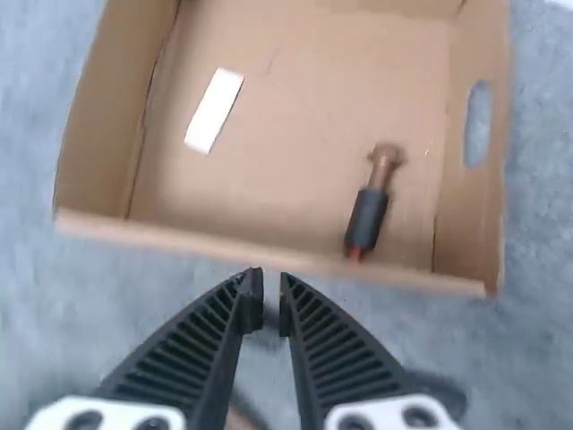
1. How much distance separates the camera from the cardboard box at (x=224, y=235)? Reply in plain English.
Looks like 9.3 inches.
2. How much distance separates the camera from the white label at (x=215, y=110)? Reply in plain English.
Looks like 9.9 inches.
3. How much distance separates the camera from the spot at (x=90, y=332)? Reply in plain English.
Looks like 9.0 inches.
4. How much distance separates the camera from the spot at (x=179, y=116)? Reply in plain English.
Looks like 9.9 inches.
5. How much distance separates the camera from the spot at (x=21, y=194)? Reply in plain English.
Looks like 9.6 inches.
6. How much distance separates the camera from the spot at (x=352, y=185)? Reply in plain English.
Looks like 9.6 inches.
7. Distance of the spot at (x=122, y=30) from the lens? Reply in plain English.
8.2 inches, roughly.
